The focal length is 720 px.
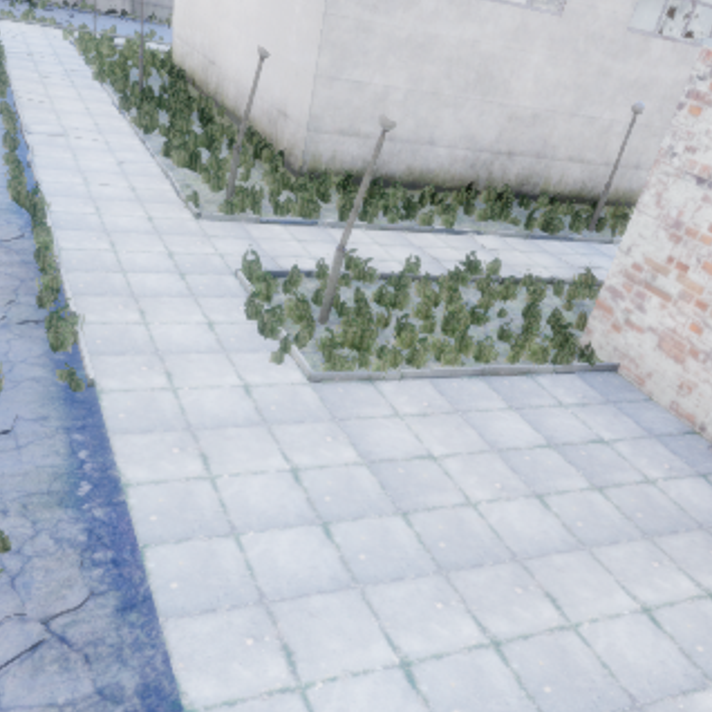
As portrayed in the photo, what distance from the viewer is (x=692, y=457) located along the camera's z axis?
35.5 ft

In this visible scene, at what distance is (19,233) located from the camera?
1320 centimetres

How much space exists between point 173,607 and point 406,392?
5509mm

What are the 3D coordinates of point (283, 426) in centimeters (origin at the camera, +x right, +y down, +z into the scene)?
(-97, 98, 936)

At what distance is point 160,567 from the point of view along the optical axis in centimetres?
664

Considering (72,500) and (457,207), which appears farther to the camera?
(457,207)

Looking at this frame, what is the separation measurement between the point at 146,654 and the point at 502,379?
7816mm

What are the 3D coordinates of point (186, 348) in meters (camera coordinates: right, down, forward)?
(-2.54, -0.04, 10.77)

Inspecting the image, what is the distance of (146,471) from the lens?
7.95 meters

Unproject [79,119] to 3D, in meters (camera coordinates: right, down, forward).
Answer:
(-8.07, -6.61, 21.95)

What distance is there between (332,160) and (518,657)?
16647mm

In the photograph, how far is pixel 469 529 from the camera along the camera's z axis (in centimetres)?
816

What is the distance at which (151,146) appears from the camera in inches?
821

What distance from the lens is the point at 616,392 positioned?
12391 mm

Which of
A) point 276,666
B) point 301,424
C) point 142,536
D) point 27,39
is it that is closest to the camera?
point 276,666

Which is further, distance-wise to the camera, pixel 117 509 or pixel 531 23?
pixel 531 23

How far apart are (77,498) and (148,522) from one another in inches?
32.6

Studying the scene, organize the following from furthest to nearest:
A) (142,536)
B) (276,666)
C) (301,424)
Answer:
1. (301,424)
2. (142,536)
3. (276,666)

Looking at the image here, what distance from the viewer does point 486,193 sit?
22555 mm

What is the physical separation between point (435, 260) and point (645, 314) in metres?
5.40

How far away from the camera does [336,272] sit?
12.1 m

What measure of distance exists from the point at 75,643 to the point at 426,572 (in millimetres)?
3553

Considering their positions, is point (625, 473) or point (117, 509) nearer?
point (117, 509)
